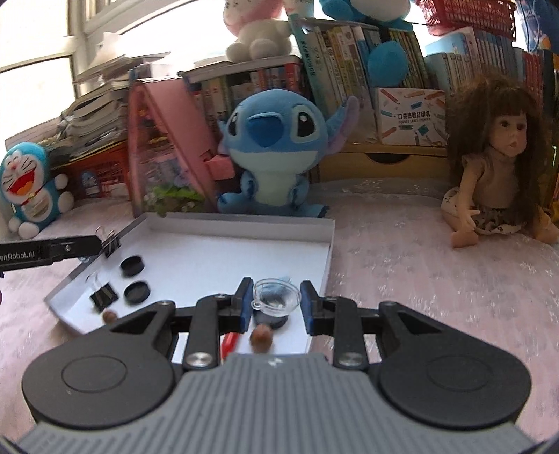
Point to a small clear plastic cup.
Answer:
[277, 298]

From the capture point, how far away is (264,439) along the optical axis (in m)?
0.033

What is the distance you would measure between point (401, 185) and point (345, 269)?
20.8 centimetres

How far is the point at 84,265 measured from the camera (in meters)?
0.279

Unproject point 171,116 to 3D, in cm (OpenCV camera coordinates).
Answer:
(-16.1, -16.2, 34.9)

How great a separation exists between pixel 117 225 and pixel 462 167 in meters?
0.607

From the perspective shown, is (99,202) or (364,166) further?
(99,202)

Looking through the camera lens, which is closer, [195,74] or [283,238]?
[283,238]

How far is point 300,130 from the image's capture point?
0.317 meters

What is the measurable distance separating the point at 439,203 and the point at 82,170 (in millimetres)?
806

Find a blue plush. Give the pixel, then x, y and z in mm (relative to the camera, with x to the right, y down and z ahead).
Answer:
(269, 154), at (-10, -88, 327)

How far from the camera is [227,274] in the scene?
29.0 centimetres

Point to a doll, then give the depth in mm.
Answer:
[496,168], 260 mm

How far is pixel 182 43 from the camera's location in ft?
1.791

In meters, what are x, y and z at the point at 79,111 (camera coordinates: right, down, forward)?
(-0.465, -0.261, 0.440)

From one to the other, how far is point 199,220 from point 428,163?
1.247 ft

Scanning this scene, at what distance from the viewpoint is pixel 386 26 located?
0.346 m

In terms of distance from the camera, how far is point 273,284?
25.0cm

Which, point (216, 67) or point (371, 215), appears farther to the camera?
point (216, 67)

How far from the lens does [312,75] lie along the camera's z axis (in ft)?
1.324
